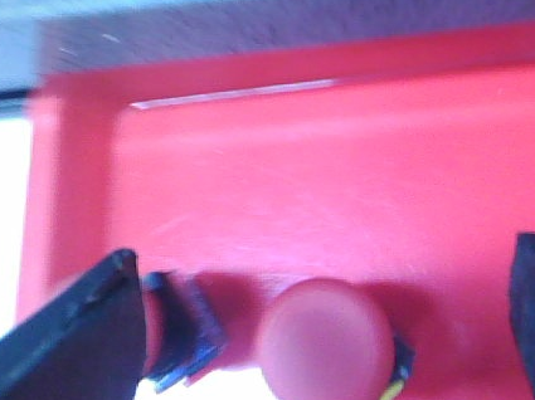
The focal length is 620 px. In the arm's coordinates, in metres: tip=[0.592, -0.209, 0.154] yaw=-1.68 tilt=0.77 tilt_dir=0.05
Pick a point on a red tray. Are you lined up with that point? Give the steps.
Red tray: at (383, 165)
Where the gripper would land, going straight down: (365, 317)
Error right in the picture ≈ 0.003 m
Error up in the picture ≈ 0.066 m
Picture right, in the arm's axes = (cos(yaw), sin(yaw)) = (cos(-1.68), sin(-1.68)) = (-0.109, -0.994)
Picture up, in the arm's axes = (-sin(yaw), cos(yaw)) = (0.994, -0.109)
Move = error right · picture right + error up · picture up = 0.003 · (-0.109, -0.994) + 0.066 · (0.994, -0.109) = (0.065, -0.010) m
Goal = tip + move = (0.592, -0.209) + (0.065, -0.010) = (0.657, -0.219) m
Length of the move = √(0.065² + (-0.010)²) = 0.066 m
Lined up (within 0.02 m)? 0.066 ≥ 0.02, so no
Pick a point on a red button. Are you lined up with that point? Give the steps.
Red button: at (325, 341)
Where the gripper would land, going straight down: (365, 317)
Error right in the picture ≈ -0.010 m
Error up in the picture ≈ -0.006 m
Picture right, in the arm's axes = (cos(yaw), sin(yaw)) = (cos(-1.68), sin(-1.68)) = (-0.109, -0.994)
Picture up, in the arm's axes = (-sin(yaw), cos(yaw)) = (0.994, -0.109)
Move = error right · picture right + error up · picture up = -0.010 · (-0.109, -0.994) + (-0.006) · (0.994, -0.109) = (-0.005, 0.011) m
Goal = tip + move = (0.592, -0.209) + (-0.005, 0.011) = (0.587, -0.198) m
Length of the move = √((-0.005)² + 0.011²) = 0.012 m
Lined up (within 0.02 m)? 0.012 < 0.02, so yes
